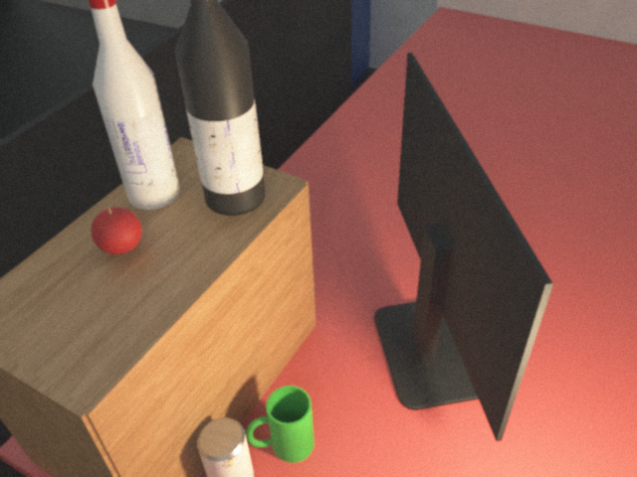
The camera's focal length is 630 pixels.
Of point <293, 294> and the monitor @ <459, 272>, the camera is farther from point <293, 294>.
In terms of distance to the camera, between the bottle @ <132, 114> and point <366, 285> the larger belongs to point <366, 285>.
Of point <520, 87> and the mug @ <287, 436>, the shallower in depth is the mug @ <287, 436>.
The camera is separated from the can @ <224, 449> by 858 millimeters.
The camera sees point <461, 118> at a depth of 1648 millimeters.
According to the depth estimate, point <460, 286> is 897 millimeters from the camera.
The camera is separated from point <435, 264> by 919 millimeters.
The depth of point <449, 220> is 903 millimeters.
